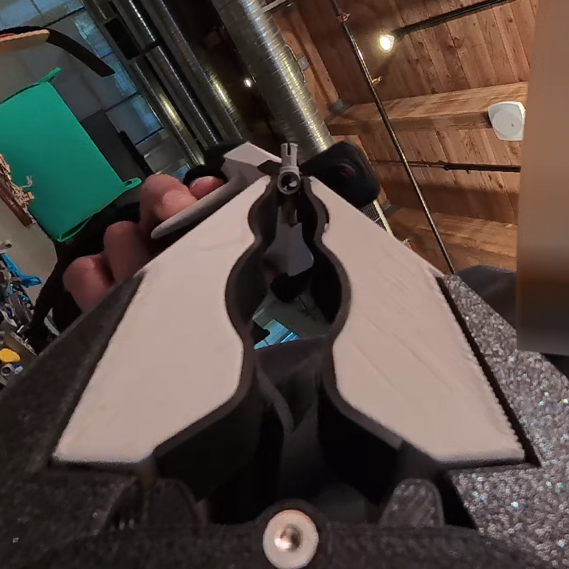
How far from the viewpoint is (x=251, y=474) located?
0.37 m

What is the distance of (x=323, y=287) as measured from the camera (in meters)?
0.11

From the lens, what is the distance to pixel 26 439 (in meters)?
0.07

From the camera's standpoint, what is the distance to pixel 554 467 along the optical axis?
0.213 feet

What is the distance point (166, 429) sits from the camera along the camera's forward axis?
2.75 inches

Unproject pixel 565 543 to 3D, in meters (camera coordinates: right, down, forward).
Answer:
(0.032, 0.029, 0.058)

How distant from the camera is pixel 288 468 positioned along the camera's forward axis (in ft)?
1.26

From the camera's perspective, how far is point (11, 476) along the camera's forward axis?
65mm

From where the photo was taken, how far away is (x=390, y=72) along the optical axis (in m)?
3.87

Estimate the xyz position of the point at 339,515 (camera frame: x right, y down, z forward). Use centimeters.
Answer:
(3.8, 14.8, 33.6)

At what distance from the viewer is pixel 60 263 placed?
276 mm
